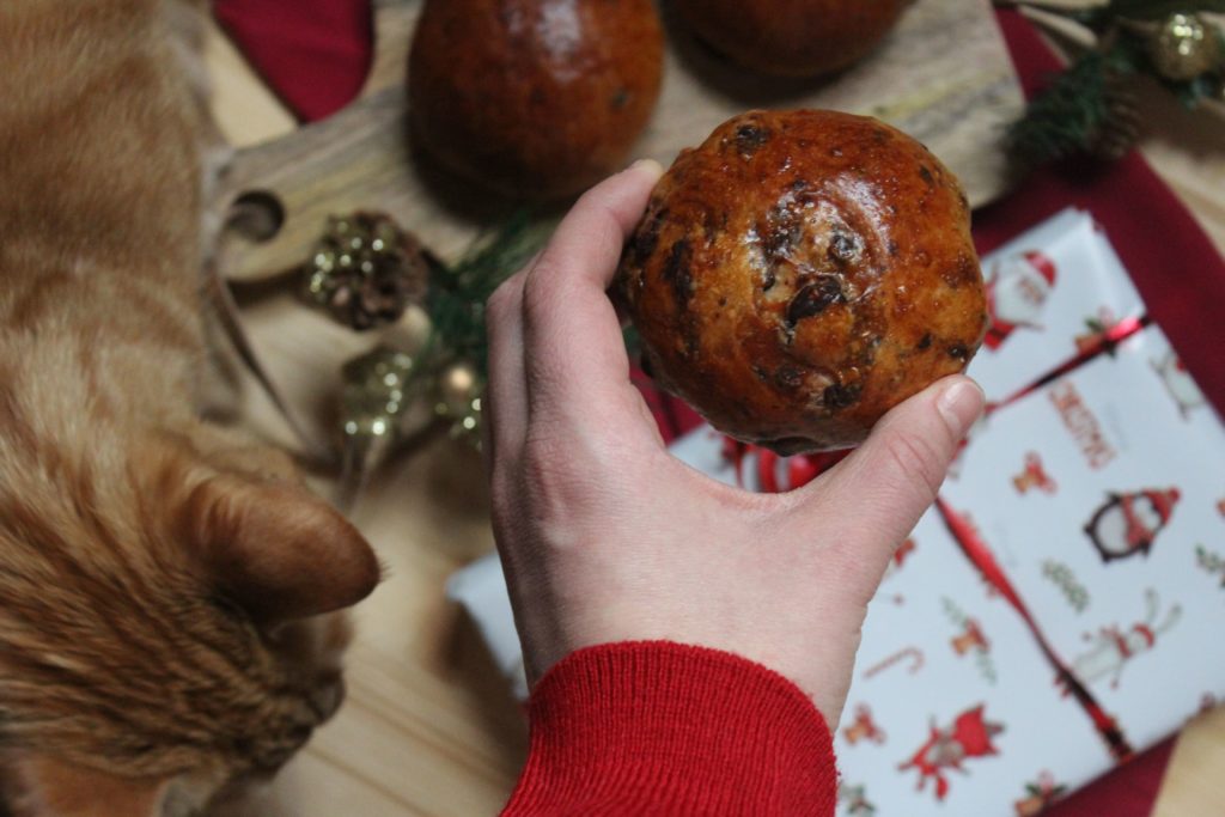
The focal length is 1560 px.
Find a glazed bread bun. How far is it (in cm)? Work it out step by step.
Location: (805, 275)
Opposite edges: (628, 309), (970, 247)
Size in pixels = sqrt((970 - 628)^2 + (309 - 247)^2) = 348 px
True size: about 8.5 cm
Distance from the camera = focal length * true size / size in pixels = 1560 * 8.5 / 348 = 38.1 cm
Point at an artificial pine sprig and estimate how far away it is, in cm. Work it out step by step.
Location: (474, 291)
Opposite edges: (427, 366), (524, 213)
Size in pixels = sqrt((524 - 427)^2 + (366 - 213)^2) = 181 px
True size: about 6.1 cm
Distance from the camera = focal length * true size / size in pixels = 1560 * 6.1 / 181 = 52.6 cm
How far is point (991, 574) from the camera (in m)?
0.541
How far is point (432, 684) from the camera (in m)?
0.550
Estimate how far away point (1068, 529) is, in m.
0.549
